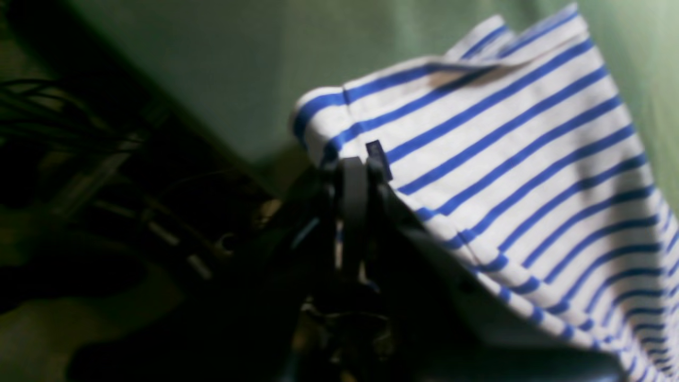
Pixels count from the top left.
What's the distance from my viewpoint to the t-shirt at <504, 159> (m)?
0.178 m
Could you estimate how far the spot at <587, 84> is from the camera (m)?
0.189 m
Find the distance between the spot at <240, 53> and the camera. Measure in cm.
16.0 cm
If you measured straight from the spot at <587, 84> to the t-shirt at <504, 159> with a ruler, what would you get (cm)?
8.2 cm
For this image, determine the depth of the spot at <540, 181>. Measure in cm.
18.6 cm
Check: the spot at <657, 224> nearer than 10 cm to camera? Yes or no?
no
